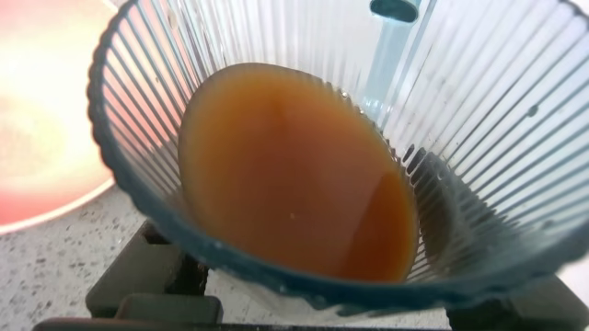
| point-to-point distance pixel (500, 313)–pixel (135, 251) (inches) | 3.6 |
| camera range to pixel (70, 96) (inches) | 7.7 |
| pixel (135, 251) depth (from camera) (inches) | 3.1 |
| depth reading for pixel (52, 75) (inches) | 7.6 |
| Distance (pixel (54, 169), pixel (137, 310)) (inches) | 6.5 |
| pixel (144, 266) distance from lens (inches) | 2.9 |
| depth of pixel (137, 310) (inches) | 2.4 |
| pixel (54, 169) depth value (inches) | 7.1 |
